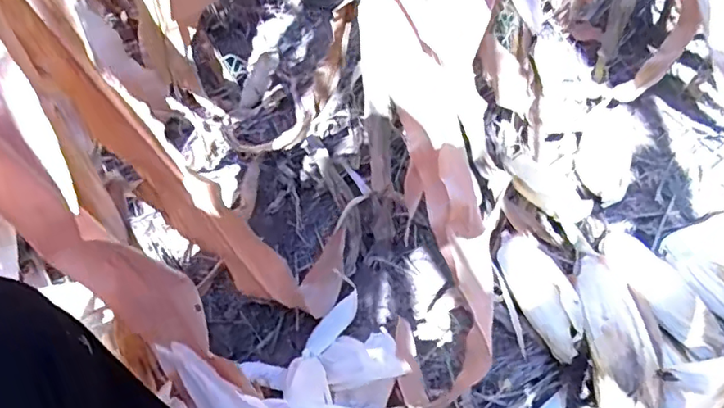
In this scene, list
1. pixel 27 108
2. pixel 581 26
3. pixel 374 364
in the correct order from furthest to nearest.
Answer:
pixel 581 26 > pixel 374 364 > pixel 27 108

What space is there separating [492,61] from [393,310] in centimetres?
38.9

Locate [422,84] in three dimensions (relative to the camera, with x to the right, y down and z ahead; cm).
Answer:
(6.8, -13.5, 65.9)

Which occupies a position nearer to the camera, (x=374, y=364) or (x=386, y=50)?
(x=386, y=50)

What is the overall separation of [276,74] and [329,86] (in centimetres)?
50.5

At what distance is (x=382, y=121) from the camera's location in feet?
2.365

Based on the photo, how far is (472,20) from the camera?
594 mm

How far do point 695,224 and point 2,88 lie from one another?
869 millimetres

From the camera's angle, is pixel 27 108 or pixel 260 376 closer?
pixel 27 108

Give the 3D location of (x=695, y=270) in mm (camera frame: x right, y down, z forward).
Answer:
(454, 91, 789)

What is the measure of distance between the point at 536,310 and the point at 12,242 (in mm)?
706

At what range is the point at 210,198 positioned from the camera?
59.7cm

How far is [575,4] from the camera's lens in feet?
3.552

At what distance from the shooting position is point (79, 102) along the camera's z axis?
0.531 m

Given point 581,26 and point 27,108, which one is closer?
point 27,108

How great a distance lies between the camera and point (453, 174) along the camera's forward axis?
1.736 feet

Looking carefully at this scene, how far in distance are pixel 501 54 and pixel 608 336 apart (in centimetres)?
41.0

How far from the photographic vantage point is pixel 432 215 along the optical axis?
0.586m

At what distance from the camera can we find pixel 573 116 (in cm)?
109.0

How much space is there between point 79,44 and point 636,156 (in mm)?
848

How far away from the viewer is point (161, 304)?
527mm

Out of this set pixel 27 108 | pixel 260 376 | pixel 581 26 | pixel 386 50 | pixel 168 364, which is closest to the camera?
pixel 27 108

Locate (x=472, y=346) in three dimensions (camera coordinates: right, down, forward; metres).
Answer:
(0.122, 0.157, 0.639)
